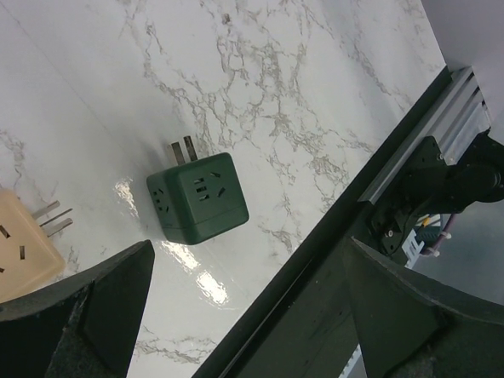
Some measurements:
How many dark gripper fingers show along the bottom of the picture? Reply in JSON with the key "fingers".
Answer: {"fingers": 2}
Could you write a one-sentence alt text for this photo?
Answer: Plug adapters lie on a white marble-patterned surface, seen from above between the dark fingers of a gripper.
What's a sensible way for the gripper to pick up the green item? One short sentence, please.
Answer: Grip it by two opposite sides of its boxy body and keep clear of the metal prongs.
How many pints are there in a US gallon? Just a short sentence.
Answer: There are 8 pints in a US gallon.
Would you say the green cube adapter near x=198, y=196 is left or right of the gripper?
Answer: Left
What is the remaining forward travel for the fingers to reach the point near x=313, y=282? Round it.
Answer: 3 inches
On which side, left or right, of the fingers is the beige adapter near x=7, y=247?
Answer: Left
